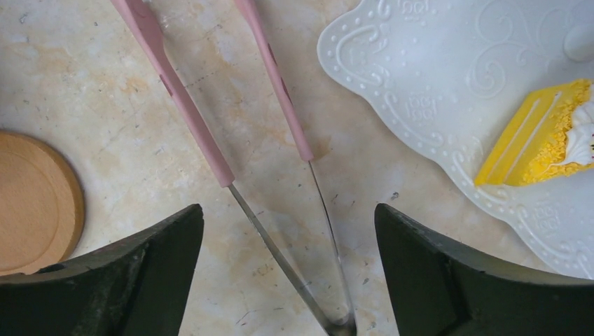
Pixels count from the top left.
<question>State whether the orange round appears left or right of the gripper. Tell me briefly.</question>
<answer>Left, I think.</answer>
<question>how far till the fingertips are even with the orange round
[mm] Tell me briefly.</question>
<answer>It's 17 mm.</answer>
